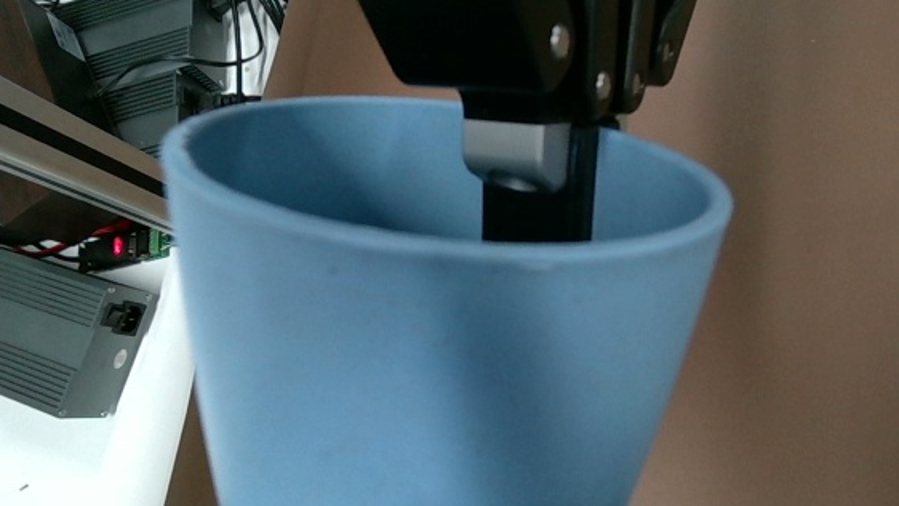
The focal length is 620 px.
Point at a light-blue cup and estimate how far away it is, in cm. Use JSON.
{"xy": [431, 402], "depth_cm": 7.6}
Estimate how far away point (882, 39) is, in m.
0.476
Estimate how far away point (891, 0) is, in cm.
48.2
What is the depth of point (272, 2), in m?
0.619
